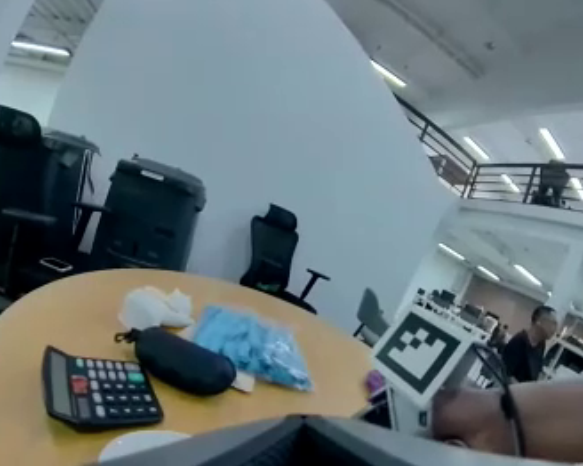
From the camera's viewpoint, the closer of the surface at column 511, row 393 and the surface at column 166, row 241 is the surface at column 511, row 393.
Of the surface at column 454, row 242 and the surface at column 191, row 86, the one with the larger depth is the surface at column 454, row 242.
The distance between the lens and the surface at column 313, row 249 is 8.2 ft.
The camera is separated from the surface at column 189, row 121 by 6.7 ft.
The distance from the camera to the surface at column 439, row 91 is 16.8 ft.
